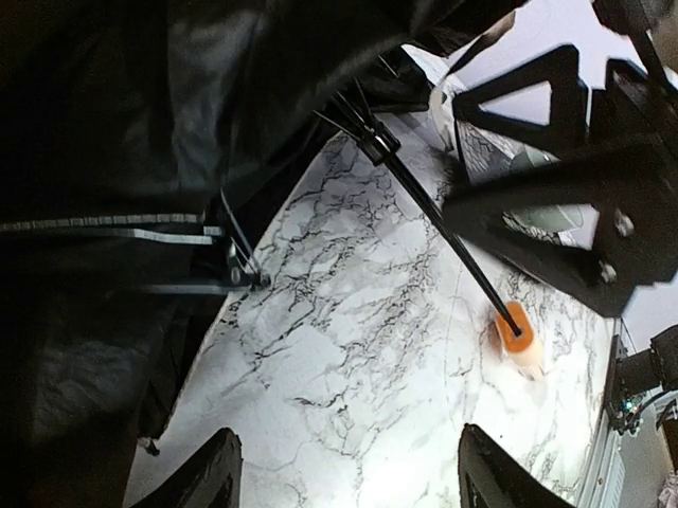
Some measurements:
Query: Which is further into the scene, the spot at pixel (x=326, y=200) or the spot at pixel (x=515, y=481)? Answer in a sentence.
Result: Comparing the spot at pixel (x=515, y=481) and the spot at pixel (x=326, y=200), the more distant object is the spot at pixel (x=326, y=200).
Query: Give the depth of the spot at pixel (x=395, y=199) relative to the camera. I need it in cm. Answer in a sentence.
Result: The spot at pixel (x=395, y=199) has a depth from the camera of 27.7 cm.
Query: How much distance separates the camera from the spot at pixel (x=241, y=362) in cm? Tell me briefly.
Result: The depth of the spot at pixel (x=241, y=362) is 15.2 cm.
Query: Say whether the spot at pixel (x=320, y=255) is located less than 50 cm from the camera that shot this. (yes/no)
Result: yes
